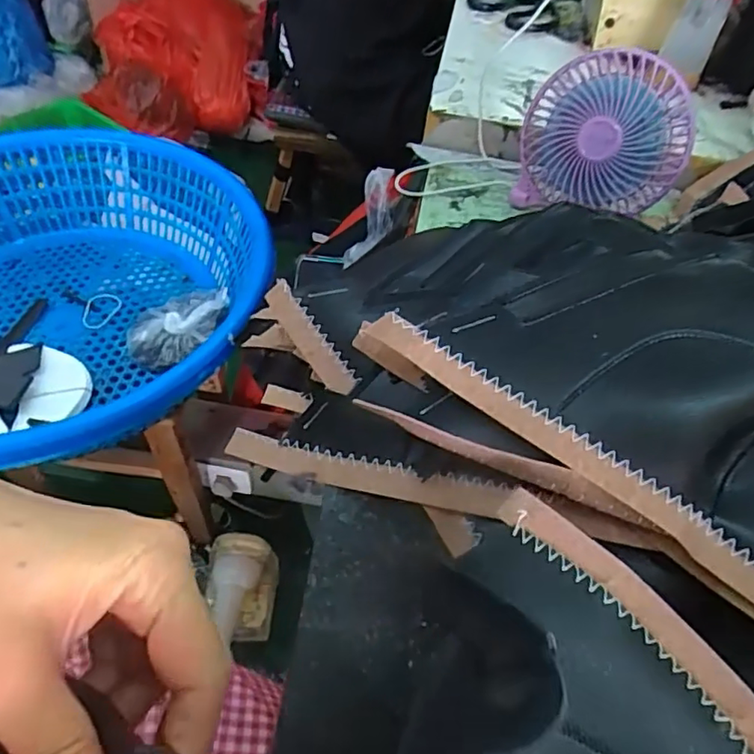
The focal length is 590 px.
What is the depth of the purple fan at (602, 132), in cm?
50.6
